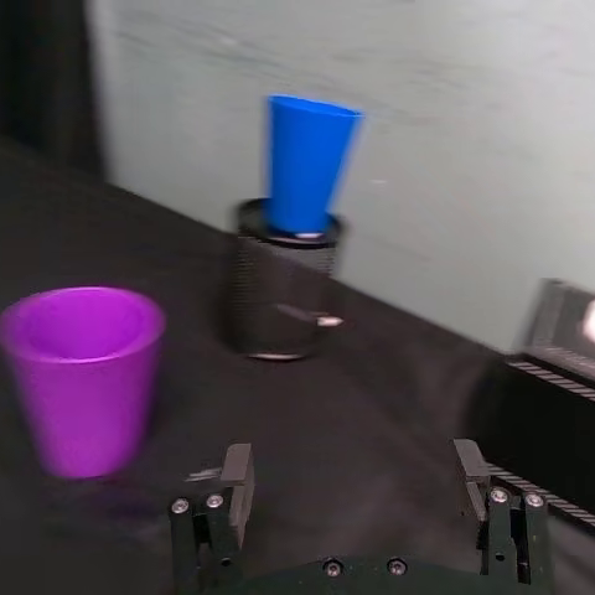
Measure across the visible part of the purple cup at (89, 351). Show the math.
Physical span ~ 9.2 cm
Endpoints: (67, 288), (127, 460)
Apparent span = sqrt((127 - 67)**2 + (460 - 288)**2) = 182 px
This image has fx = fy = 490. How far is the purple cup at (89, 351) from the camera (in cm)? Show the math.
Depth = focal length * physical span / apparent span = 490 * 9.2 / 182 = 24.8 cm
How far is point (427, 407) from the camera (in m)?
0.341
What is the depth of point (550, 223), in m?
0.618
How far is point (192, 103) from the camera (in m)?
0.876
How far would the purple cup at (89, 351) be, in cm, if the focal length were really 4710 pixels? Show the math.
Depth = focal length * physical span / apparent span = 4710 * 9.2 / 182 = 238.1 cm
